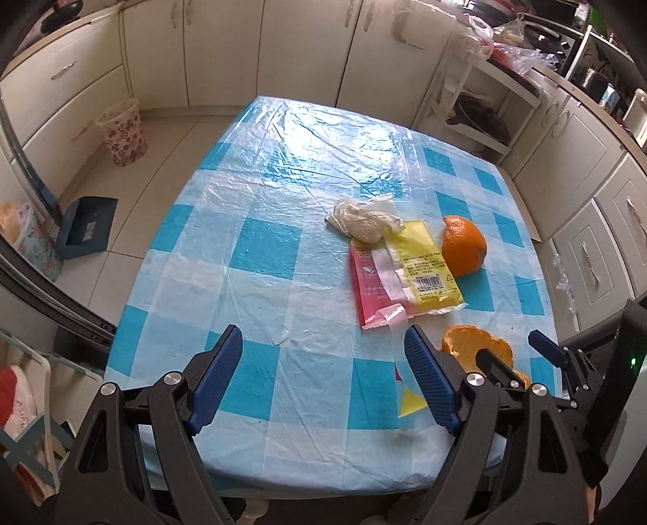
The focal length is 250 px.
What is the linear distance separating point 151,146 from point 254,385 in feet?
3.978

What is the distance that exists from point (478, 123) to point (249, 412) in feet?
3.673

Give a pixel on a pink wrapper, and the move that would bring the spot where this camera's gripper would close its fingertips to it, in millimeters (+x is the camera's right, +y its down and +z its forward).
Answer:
(370, 286), offset (41, -14, 76)

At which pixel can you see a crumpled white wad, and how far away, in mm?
(364, 220), 233 mm

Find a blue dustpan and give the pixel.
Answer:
(87, 226)

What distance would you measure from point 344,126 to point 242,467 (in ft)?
1.409

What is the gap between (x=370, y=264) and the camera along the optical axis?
0.222m

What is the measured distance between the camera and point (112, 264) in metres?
0.587

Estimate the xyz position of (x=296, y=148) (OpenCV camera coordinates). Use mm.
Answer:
(-33, -146, 296)

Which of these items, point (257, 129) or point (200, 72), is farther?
point (200, 72)

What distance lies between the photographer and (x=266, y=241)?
0.220 metres

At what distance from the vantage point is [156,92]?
0.832 meters

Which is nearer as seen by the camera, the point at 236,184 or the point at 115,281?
the point at 236,184

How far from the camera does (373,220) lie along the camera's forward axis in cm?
23.3

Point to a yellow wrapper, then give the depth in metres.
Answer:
[424, 270], 0.220 metres

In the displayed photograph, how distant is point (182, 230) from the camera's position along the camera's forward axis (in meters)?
0.207

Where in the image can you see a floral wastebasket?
(121, 133)

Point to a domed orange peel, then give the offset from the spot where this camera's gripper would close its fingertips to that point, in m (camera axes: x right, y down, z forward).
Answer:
(463, 246), offset (0.146, -0.051, 0.097)

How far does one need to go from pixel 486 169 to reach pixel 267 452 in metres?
0.539

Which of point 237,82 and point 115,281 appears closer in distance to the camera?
point 115,281

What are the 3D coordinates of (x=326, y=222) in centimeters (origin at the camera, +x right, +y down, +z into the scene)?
(0.4, -4.0, 24.4)

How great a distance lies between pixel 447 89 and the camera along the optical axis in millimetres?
690

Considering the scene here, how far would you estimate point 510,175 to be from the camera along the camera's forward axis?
30.67 inches
